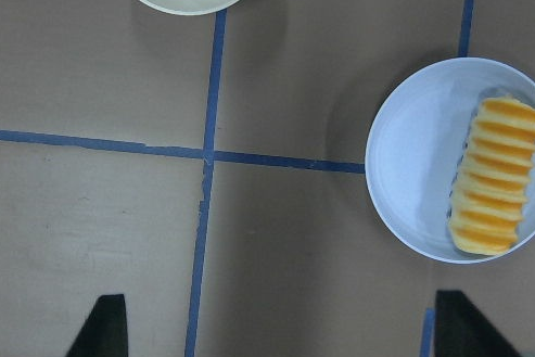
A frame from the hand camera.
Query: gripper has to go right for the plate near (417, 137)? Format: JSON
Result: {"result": true}
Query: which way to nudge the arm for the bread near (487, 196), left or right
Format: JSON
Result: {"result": "right"}
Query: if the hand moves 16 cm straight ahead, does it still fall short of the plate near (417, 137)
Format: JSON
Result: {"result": true}
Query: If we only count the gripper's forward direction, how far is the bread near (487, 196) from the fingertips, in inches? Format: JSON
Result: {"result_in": 11.9}
